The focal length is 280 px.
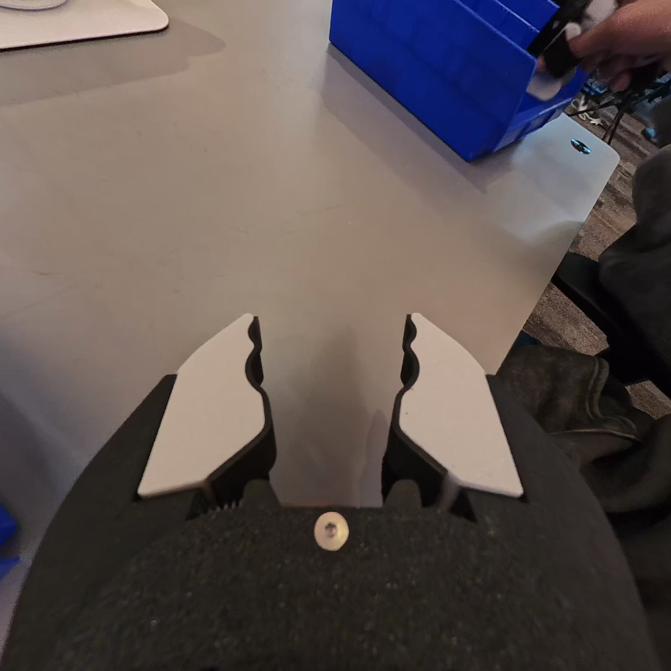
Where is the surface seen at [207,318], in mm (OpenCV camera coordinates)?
(-86, -12, 189)

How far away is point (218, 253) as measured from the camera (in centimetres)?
21.1

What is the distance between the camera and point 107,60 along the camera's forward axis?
26.7 centimetres

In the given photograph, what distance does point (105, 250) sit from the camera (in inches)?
7.51

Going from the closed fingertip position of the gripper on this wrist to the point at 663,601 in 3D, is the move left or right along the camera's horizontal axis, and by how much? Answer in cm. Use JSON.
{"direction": "right", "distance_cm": 20.1}

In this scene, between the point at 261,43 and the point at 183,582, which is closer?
the point at 183,582

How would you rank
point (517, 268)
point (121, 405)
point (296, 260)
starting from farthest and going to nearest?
point (517, 268) > point (296, 260) > point (121, 405)

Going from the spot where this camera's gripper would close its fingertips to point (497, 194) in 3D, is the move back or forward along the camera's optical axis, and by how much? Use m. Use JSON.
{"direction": "forward", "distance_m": 0.191}

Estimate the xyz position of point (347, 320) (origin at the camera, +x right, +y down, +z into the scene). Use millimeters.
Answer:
(9, -11, 215)

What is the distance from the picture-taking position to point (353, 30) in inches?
13.83

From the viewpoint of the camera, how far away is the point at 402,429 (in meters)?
0.072

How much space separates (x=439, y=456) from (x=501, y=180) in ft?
1.323

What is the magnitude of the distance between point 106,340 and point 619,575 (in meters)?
0.224

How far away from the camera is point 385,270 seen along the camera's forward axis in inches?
9.63

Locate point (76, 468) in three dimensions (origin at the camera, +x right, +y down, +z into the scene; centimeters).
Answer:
(-13.0, 6.7, 14.1)

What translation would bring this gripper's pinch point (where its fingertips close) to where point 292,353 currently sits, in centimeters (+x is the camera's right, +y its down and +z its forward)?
(-2.8, 2.2, 5.0)

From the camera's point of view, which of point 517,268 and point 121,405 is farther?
point 517,268

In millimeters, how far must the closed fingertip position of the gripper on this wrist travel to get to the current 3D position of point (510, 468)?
98

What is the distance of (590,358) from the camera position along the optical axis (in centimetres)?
33.0

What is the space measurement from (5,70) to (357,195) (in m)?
0.308

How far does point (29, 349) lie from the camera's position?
0.514ft

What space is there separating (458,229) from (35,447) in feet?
1.167

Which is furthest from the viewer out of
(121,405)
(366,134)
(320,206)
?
(366,134)

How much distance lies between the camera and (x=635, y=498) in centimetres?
20.7

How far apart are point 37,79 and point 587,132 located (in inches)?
28.80

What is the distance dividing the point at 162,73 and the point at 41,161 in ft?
0.511

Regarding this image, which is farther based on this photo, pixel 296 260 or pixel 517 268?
pixel 517 268
